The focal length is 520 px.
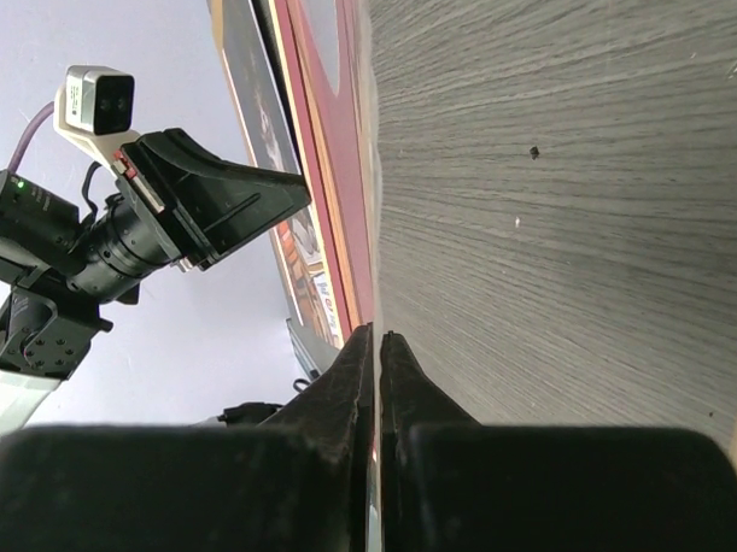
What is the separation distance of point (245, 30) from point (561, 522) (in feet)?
1.843

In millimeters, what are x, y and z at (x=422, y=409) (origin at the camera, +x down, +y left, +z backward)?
(22, -9, -87)

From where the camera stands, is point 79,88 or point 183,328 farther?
point 183,328

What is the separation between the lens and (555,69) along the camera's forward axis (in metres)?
0.136

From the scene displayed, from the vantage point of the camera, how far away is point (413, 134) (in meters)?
0.232

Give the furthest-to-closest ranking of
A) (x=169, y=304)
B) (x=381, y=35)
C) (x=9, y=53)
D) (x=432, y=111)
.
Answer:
(x=169, y=304) > (x=9, y=53) > (x=381, y=35) > (x=432, y=111)

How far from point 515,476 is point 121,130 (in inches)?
16.48

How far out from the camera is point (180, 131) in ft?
1.311

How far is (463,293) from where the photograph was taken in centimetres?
22.9

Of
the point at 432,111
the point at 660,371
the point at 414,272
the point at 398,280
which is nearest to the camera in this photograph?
the point at 660,371

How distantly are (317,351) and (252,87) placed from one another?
329mm

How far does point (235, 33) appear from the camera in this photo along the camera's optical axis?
579 mm

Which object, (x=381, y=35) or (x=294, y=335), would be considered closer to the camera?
(x=381, y=35)

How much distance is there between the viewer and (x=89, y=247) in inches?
15.74

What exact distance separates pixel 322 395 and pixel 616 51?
0.100m

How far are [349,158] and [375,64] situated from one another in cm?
9.0

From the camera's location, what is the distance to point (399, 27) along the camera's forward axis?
0.708ft

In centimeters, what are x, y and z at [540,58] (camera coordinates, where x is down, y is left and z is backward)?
(-6.0, -4.7, -14.1)

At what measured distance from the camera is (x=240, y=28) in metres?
0.537

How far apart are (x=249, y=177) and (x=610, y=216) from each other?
0.288m

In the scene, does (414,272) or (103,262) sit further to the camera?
(103,262)

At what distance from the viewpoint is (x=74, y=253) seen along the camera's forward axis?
0.401 metres

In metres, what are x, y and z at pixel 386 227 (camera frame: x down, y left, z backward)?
(-0.028, -0.011, -0.303)
